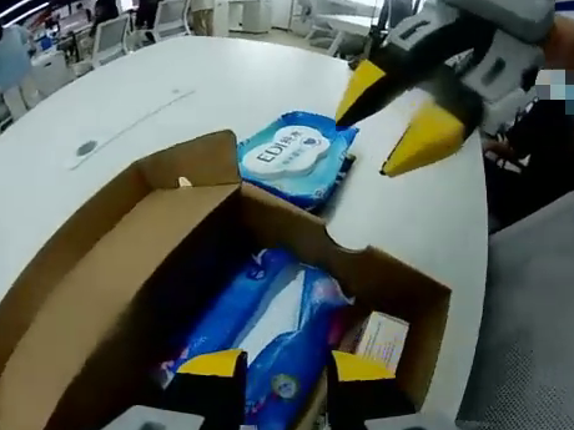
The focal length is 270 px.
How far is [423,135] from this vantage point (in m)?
0.112

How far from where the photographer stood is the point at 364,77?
137 millimetres

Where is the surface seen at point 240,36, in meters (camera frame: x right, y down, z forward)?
(-0.715, -2.764, 3.333)

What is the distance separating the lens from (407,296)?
0.490 ft

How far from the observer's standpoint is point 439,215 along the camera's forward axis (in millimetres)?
299

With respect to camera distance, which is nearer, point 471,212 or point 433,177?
point 471,212

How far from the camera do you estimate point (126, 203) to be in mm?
240

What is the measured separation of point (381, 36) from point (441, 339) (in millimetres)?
981

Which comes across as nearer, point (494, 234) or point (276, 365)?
point (276, 365)

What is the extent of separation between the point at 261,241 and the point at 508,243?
0.320 metres

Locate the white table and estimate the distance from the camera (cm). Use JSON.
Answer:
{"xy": [125, 117], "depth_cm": 39.6}

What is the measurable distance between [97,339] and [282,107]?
1.387ft

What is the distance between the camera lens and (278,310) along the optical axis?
153 millimetres

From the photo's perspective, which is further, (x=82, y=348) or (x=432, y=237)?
(x=432, y=237)

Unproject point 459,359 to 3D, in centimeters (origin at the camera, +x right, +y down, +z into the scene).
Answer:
(16.5, 13.4, 18.2)

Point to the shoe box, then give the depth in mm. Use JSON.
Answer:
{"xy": [125, 317], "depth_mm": 110}

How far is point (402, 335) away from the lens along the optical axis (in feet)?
0.449

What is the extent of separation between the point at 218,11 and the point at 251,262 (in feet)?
12.167

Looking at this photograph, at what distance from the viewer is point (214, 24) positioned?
2.629 metres
